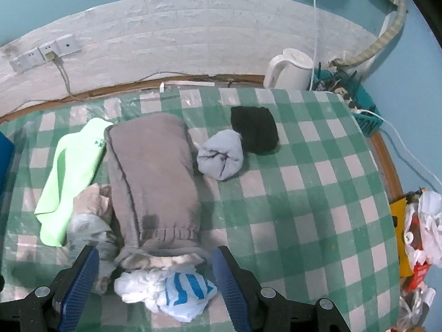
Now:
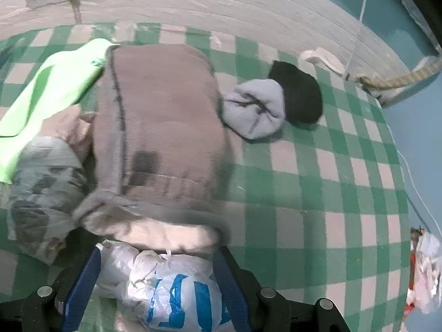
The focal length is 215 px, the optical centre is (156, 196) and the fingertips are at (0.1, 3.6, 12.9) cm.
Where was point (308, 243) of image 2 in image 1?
[281, 244]
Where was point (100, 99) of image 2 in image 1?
[110, 175]
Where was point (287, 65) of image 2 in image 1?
[242, 109]
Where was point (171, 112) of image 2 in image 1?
[160, 181]
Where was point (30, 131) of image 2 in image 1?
[64, 207]
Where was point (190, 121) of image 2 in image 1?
[173, 186]
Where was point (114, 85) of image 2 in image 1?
[117, 166]
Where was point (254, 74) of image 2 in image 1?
[219, 120]
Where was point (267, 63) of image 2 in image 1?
[228, 107]
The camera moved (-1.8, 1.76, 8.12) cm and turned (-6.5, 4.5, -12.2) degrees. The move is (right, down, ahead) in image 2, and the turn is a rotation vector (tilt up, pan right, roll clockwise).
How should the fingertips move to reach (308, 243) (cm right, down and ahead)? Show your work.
Same point in image 1: (281, 244)
Lens distortion: too large to triangulate
Depth by eye ≈ 15.3 cm
Right of the camera ≈ 13.5 cm
Down from the camera ≈ 4.2 cm
Offset = (right, down, depth) − fingertips = (13.5, 4.2, 15.3) − (0.1, 3.6, 12.9) = (13.4, 0.6, 2.4) cm
Is that point where the fingertips would close? no
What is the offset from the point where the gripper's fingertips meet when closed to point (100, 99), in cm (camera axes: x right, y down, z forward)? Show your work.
Same point in image 1: (110, 175)
Lens distortion: too large to triangulate
Depth by eye ≈ 16.7 cm
Right of the camera ≈ -4.8 cm
Down from the camera ≈ -8.3 cm
Offset = (right, down, depth) − fingertips = (-4.8, -8.3, 16.7) − (0.1, 3.6, 12.9) = (-4.9, -11.9, 3.8) cm
Is that point where the fingertips would close? no
